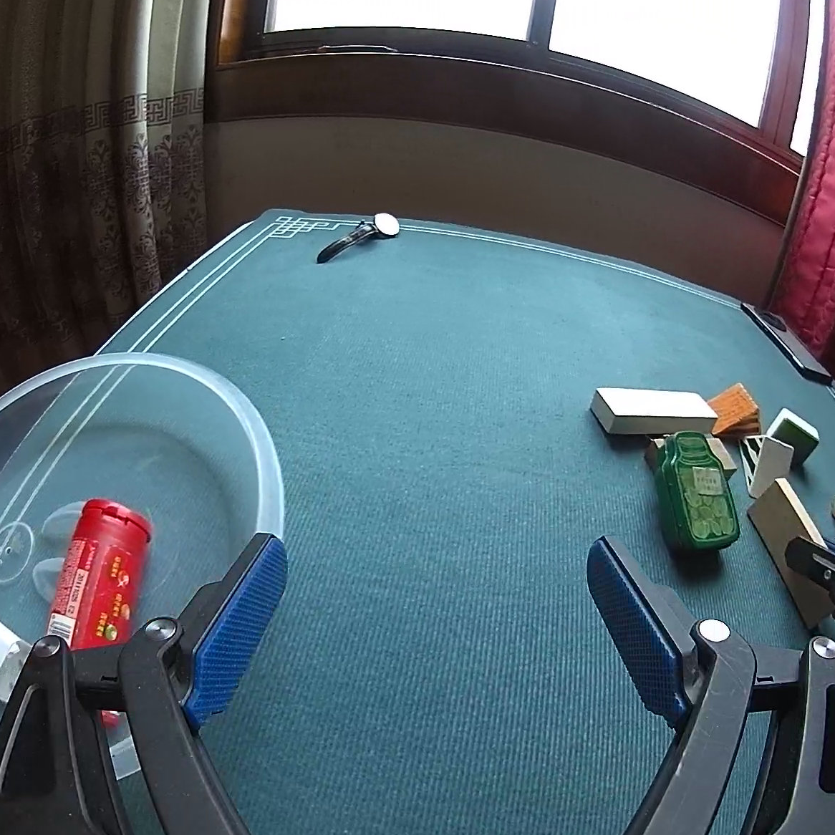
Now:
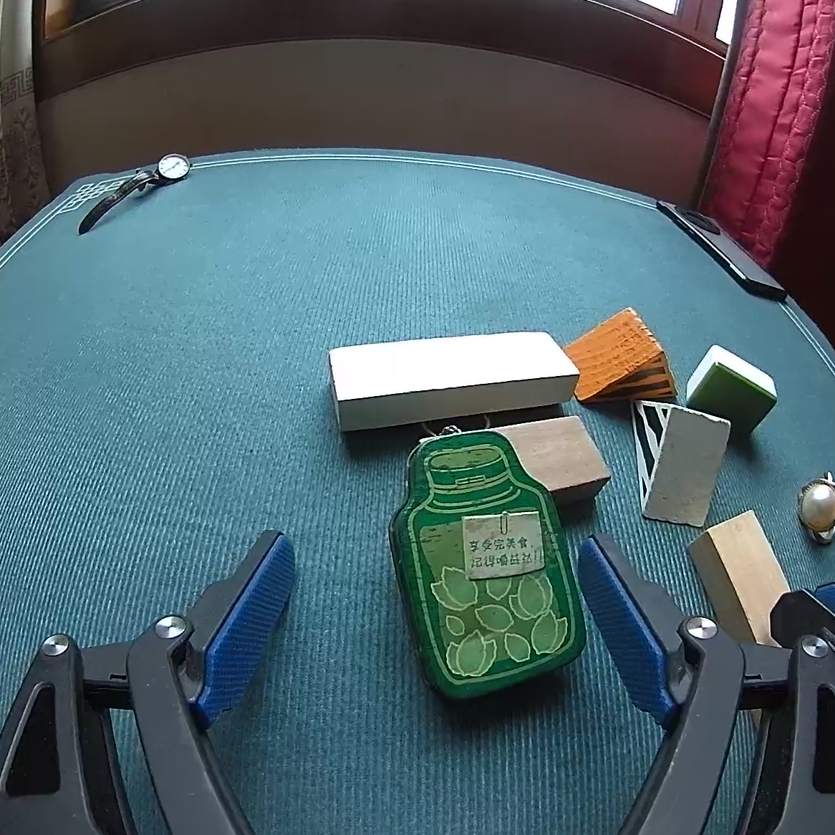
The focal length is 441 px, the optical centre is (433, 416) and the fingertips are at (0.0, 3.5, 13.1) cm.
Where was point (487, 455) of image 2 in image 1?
[698, 442]
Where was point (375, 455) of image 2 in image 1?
[623, 448]
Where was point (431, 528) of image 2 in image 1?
[683, 469]
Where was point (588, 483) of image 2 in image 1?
[727, 469]
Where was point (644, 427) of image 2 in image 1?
[747, 449]
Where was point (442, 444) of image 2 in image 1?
[682, 435]
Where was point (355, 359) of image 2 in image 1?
[612, 394]
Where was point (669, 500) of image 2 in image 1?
[762, 487]
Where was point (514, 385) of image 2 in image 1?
[689, 419]
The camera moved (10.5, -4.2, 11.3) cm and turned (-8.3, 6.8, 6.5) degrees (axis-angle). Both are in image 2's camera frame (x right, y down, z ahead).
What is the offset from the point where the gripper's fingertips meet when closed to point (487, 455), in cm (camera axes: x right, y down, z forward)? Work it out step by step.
Match in image 1: (698, 442)
Lens distortion: too large to triangulate
Depth ≈ 11.2 cm
Right of the camera = (x − centre x) × depth ÷ focal length = (487 − 433) × 11.2 ÷ 441 = 1.4 cm
Down from the camera = (y − centre y) × depth ÷ focal length = (455 − 416) × 11.2 ÷ 441 = 1.0 cm
From the fingertips = (right, down, depth) − fingertips = (1.4, 1.0, 11.2) − (0.0, 3.5, 13.1) = (1.4, -2.5, -1.9) cm
If I closed now, would that point be between the fingertips? no
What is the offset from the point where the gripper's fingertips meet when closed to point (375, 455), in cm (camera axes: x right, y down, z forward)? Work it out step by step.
Match in image 1: (623, 448)
Lens distortion: too large to triangulate
Depth ≈ 15.0 cm
Right of the camera = (x − centre x) × depth ÷ focal length = (375 − 433) × 15.0 ÷ 441 = -2.0 cm
Down from the camera = (y − centre y) × depth ÷ focal length = (455 − 416) × 15.0 ÷ 441 = 1.3 cm
From the fingertips = (right, down, depth) − fingertips = (-2.0, 1.3, 15.0) − (0.0, 3.5, 13.1) = (-2.0, -2.2, 1.9) cm
If I closed now, would that point be between the fingertips? no
